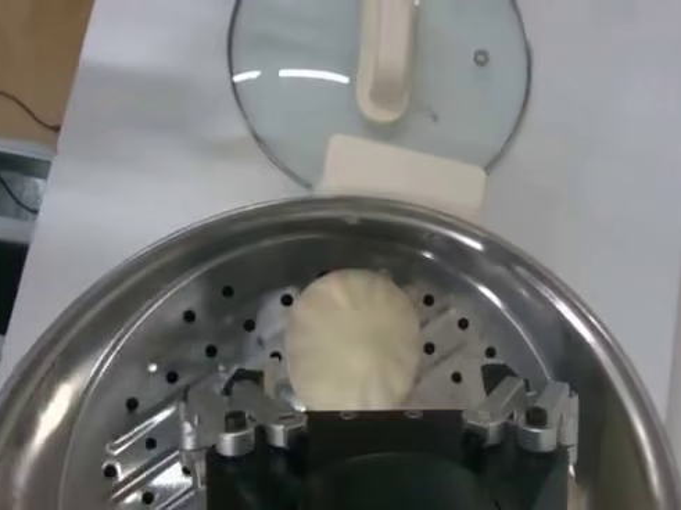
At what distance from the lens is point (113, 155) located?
0.41m

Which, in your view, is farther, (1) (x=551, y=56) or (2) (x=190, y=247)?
(1) (x=551, y=56)

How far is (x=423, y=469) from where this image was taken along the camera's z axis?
0.438 ft

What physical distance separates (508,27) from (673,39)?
0.17 meters

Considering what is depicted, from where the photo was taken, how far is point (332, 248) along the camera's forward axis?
10.31 inches

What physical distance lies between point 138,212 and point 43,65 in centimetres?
101.5

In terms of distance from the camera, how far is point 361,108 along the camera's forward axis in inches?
15.97

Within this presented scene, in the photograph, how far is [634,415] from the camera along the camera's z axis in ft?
0.75

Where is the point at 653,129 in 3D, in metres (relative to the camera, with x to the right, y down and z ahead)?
(0.308, -0.123, 0.441)

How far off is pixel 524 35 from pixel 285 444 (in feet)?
1.45

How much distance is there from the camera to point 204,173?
1.345 feet

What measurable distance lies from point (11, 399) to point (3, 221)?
0.79 meters

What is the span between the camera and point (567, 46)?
1.454 ft

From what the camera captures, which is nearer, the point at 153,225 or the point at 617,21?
the point at 153,225

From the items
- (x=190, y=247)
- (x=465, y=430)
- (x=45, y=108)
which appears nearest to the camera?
(x=465, y=430)

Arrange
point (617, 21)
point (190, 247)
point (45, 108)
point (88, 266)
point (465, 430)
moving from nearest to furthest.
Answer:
point (465, 430) < point (190, 247) < point (88, 266) < point (617, 21) < point (45, 108)

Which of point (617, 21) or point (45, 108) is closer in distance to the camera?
point (617, 21)

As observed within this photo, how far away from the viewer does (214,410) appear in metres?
0.16

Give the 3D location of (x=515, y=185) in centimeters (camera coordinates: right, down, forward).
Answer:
(16.4, -6.5, 42.5)

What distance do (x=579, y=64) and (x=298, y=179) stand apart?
29.7 centimetres

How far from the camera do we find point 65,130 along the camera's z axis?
41.6 centimetres

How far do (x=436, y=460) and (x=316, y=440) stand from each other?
0.04 metres

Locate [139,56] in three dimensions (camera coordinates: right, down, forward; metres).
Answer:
(-0.186, -0.183, 0.426)
